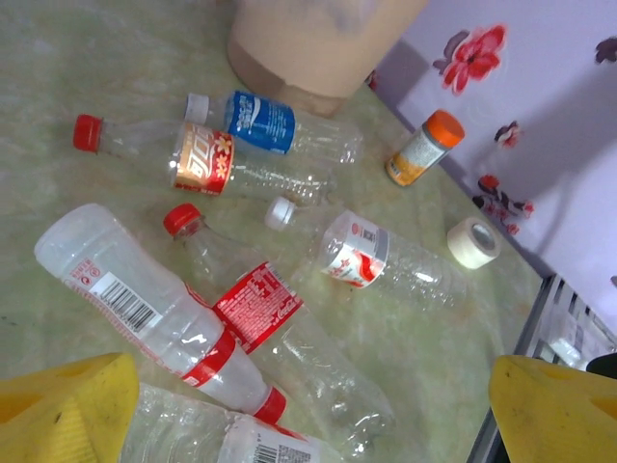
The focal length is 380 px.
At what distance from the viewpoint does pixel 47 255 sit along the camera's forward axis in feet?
0.785

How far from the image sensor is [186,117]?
38.7 centimetres

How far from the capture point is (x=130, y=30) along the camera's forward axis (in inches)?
17.99

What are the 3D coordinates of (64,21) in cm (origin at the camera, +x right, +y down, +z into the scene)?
(-26.9, -23.0, 41.3)

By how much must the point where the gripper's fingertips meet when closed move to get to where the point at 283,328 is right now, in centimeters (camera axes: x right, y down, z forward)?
(-1.9, 4.2, 18.6)

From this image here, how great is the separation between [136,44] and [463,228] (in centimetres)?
48.0

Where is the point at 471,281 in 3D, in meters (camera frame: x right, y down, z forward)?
(0.226, 0.069, 0.523)

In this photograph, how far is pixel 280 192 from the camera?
38.1 centimetres

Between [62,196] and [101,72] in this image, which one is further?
[101,72]

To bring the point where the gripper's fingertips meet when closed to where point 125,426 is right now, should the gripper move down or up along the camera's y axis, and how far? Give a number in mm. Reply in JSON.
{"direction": "down", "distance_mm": 17}

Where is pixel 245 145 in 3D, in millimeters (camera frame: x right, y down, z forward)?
(-61, -83, 364)

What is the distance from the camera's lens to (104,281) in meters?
0.243

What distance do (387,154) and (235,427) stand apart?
0.457 metres

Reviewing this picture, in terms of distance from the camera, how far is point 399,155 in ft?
1.765

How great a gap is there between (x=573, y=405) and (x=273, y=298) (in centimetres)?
23.3

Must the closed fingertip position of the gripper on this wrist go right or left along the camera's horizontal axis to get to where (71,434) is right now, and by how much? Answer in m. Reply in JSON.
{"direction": "left", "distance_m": 0.045}

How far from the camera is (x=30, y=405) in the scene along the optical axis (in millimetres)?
67

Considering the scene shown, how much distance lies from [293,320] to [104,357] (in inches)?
8.13

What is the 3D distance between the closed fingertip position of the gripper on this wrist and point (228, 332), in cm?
20.1

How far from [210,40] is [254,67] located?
0.096 meters

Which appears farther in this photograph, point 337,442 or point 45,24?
point 45,24

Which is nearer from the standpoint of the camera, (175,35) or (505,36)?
(175,35)

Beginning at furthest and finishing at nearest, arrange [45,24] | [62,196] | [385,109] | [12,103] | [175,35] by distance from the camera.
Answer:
[385,109] → [175,35] → [45,24] → [12,103] → [62,196]

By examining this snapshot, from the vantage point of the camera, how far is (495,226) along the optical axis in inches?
27.09

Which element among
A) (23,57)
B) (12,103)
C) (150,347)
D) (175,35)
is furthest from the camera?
(175,35)

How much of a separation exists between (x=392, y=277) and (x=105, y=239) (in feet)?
0.850

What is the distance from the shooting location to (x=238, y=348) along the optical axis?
278mm
